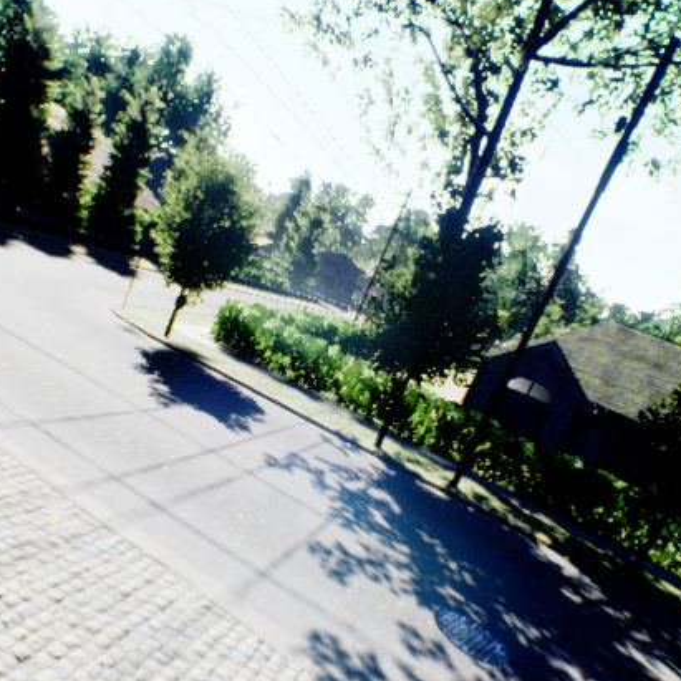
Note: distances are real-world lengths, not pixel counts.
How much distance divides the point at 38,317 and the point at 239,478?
27.7ft

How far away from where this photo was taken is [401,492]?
497 inches

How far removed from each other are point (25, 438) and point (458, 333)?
10347 mm

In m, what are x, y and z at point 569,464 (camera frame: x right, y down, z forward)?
(6.89, 3.86, 16.37)

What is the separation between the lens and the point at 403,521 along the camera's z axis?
35.8 feet

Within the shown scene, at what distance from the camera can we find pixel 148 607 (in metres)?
5.35

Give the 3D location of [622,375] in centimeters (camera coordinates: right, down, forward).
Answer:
(1366, 185, 2681)

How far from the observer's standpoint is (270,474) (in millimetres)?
10331

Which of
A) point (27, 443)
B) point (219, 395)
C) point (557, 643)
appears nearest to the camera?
point (27, 443)

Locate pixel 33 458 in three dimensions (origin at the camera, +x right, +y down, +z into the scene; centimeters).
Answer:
(-442, 171, 724)

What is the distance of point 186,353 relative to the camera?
16713 mm

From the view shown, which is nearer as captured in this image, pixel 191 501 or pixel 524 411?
pixel 191 501

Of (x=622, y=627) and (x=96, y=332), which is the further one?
(x=96, y=332)

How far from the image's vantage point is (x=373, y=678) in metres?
5.86

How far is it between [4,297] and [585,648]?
52.6 feet

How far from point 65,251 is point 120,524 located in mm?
25178

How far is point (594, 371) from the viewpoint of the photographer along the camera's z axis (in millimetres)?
26765

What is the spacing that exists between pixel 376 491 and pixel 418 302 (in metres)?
5.24

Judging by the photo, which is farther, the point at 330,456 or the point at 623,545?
the point at 623,545

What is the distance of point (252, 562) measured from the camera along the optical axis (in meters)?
7.09

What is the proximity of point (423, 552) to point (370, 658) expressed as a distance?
382cm

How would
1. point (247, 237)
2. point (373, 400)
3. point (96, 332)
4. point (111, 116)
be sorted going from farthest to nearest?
point (111, 116), point (373, 400), point (247, 237), point (96, 332)

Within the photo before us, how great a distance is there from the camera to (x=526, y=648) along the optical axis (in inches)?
314
